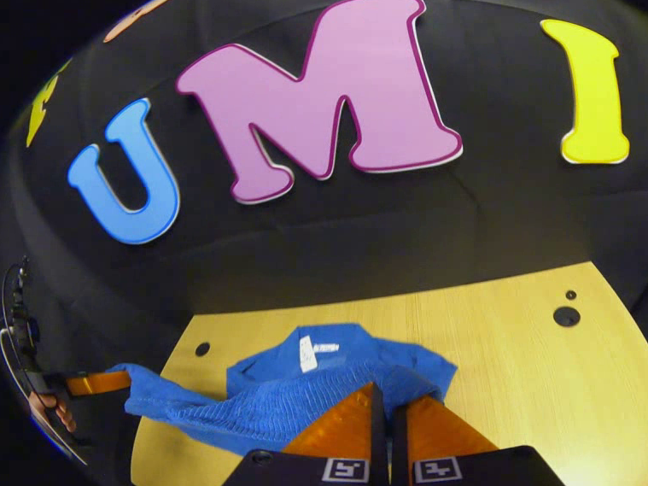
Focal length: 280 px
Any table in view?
Yep.
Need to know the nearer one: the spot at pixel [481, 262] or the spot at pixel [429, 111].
spot at pixel [429, 111]
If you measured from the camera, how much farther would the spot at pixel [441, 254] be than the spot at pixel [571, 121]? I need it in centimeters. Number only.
22
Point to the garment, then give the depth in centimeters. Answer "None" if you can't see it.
[344, 352], 47 cm
